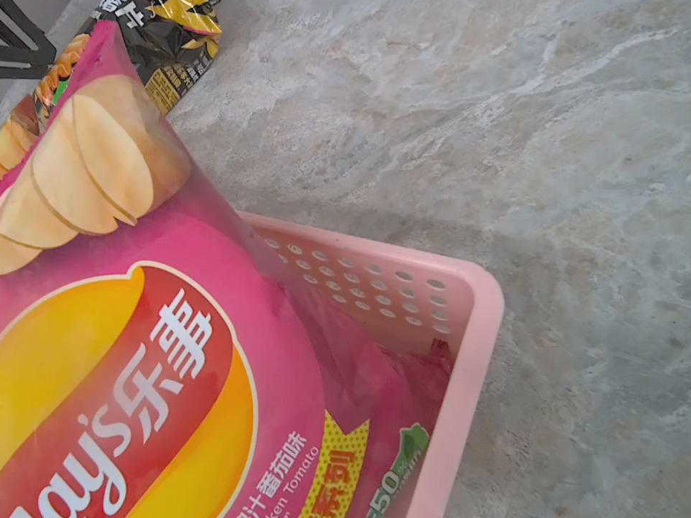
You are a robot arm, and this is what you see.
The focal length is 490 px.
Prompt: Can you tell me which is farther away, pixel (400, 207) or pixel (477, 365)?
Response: pixel (400, 207)

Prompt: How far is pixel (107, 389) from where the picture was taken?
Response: roughly 14.7 cm

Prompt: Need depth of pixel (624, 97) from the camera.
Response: roughly 33.6 cm

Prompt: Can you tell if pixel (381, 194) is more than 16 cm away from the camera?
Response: yes

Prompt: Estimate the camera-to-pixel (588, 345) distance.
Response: roughly 27.8 cm

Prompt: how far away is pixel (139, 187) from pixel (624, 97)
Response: roughly 30.4 cm

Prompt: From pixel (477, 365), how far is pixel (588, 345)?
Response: roughly 10.5 cm

